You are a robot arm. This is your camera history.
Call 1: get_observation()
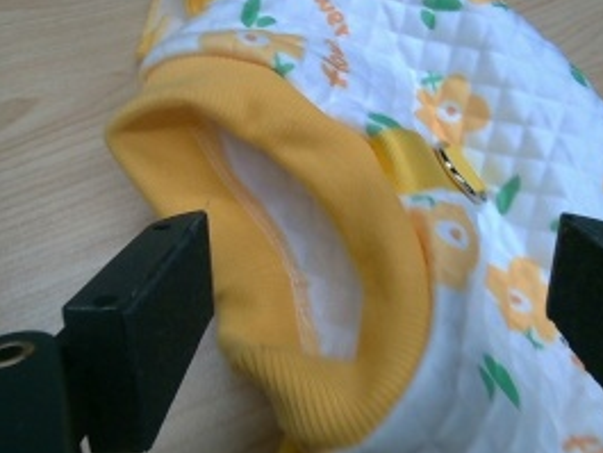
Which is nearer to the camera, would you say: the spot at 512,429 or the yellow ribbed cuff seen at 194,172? The spot at 512,429, I think.
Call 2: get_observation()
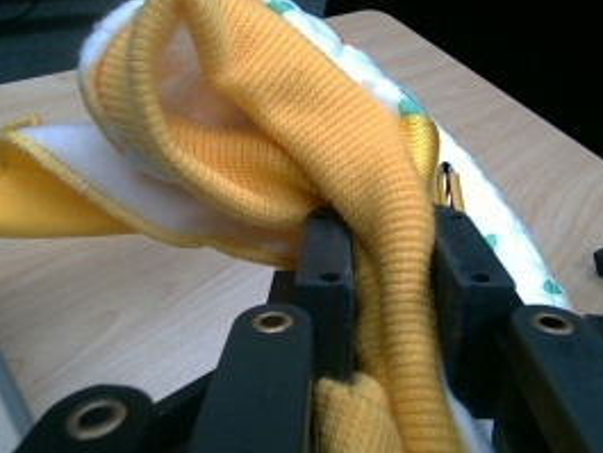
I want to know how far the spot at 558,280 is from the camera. That's 356 millimeters.
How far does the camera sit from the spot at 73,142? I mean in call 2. Looks like 110 millimeters.
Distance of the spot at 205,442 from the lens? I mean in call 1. Roughly 132 millimeters from the viewpoint.
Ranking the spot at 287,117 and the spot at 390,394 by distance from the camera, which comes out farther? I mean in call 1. The spot at 287,117 is farther.
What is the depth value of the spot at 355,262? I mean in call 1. Depth: 121 millimeters.
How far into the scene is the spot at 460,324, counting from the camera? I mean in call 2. Around 75 millimeters.
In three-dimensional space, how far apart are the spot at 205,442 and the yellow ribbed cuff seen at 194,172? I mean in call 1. Estimated: 73 millimeters.
